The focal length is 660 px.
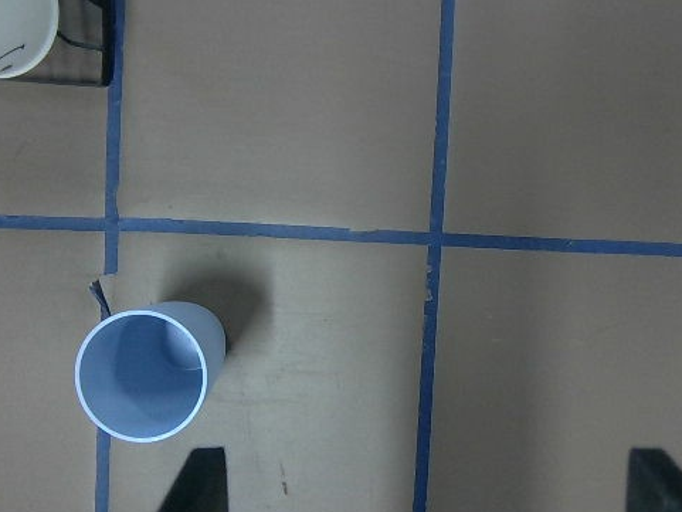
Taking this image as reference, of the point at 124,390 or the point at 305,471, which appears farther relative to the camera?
the point at 305,471

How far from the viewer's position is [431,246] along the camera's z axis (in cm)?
48.5

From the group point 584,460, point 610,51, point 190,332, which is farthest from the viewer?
point 584,460

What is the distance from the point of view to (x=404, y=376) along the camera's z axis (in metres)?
0.495

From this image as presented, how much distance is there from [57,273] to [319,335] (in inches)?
7.87

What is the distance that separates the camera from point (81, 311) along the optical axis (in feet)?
1.643

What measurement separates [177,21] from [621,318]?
0.394 m

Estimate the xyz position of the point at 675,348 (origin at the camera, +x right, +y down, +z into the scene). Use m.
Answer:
(0.251, 0.069, 0.484)

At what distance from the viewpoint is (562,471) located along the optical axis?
497 mm

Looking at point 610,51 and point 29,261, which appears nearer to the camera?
point 610,51

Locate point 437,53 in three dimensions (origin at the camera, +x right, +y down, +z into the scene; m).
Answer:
(0.070, -0.148, 0.470)

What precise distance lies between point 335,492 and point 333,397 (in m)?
0.073

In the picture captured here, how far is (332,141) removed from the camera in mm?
480

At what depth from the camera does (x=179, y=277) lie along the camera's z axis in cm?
49.6

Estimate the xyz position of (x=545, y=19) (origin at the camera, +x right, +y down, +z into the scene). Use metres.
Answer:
(0.149, -0.173, 0.464)

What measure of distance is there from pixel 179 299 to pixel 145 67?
0.566 ft

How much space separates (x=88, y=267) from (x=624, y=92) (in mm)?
416

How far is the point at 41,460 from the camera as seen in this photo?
0.513 metres

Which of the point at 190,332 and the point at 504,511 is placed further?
the point at 504,511

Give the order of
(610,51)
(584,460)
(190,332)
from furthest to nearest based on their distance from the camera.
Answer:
(584,460), (610,51), (190,332)

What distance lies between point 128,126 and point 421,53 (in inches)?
8.72

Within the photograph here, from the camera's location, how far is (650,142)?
18.50 inches

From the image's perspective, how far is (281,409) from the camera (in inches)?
19.76
